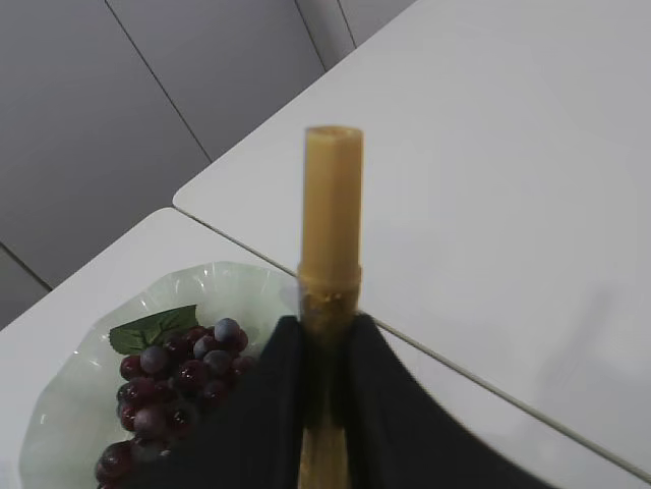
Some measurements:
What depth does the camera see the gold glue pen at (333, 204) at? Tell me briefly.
About 9.4cm from the camera.

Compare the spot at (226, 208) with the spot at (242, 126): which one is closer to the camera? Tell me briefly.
Looks like the spot at (226, 208).

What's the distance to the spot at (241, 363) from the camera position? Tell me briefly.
Somewhere near 34.6cm.

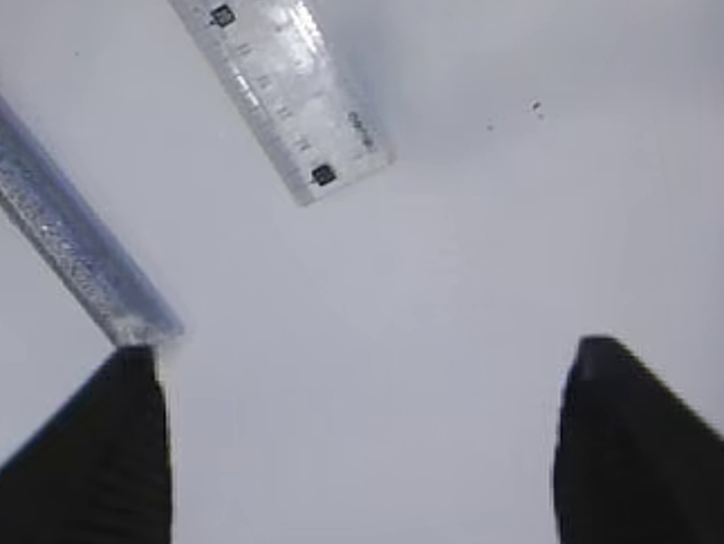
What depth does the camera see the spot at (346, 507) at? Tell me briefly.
About 32.4cm from the camera.

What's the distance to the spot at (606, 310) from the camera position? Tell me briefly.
Somewhere near 29.3cm.

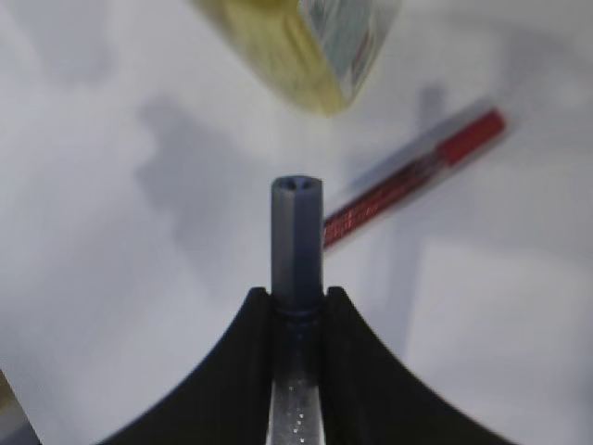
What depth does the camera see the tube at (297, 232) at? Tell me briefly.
About 10.1cm from the camera.

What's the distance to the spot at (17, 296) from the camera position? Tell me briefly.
Somewhere near 31.8cm.

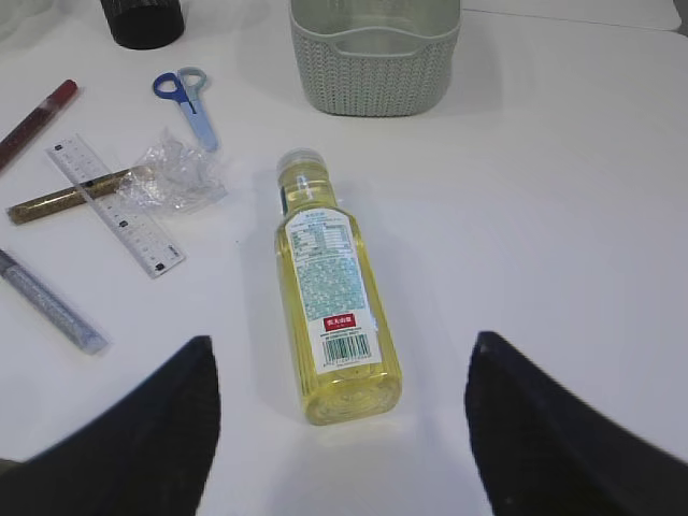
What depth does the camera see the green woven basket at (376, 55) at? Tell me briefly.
About 44.3cm from the camera.

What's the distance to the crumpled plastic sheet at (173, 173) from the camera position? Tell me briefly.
Somewhere near 44.9cm.

